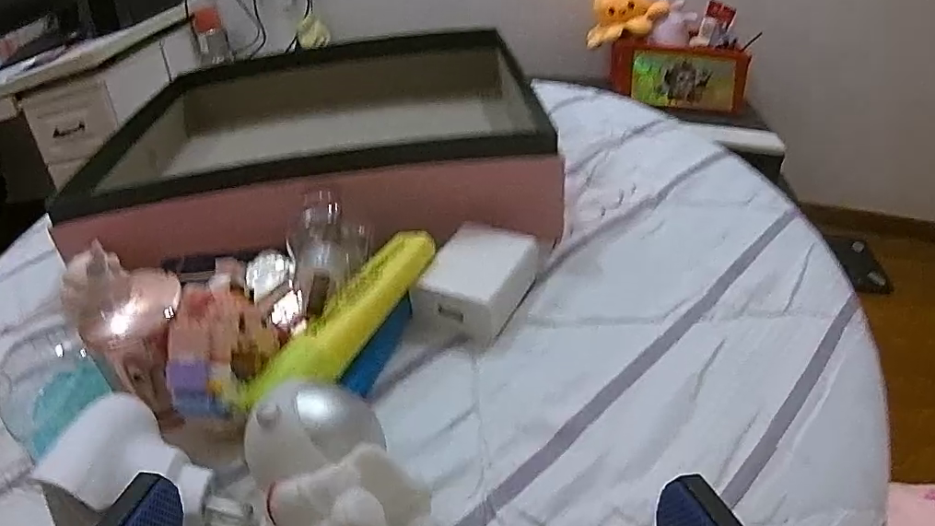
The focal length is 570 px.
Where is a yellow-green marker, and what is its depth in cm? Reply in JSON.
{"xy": [350, 315], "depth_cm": 21.4}
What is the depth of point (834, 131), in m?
1.261
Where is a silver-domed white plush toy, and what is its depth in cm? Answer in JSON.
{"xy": [336, 508], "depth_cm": 13.6}
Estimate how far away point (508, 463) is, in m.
0.186
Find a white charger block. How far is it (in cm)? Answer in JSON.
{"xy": [488, 278], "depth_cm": 23.3}
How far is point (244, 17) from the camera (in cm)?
140.8
